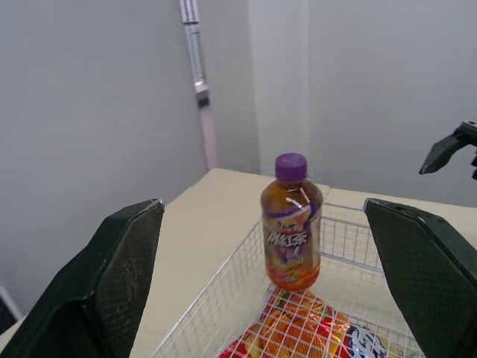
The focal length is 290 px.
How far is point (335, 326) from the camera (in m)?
0.34
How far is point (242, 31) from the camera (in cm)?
79.7
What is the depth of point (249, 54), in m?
0.82
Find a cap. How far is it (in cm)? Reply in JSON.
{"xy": [291, 164], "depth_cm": 25.7}
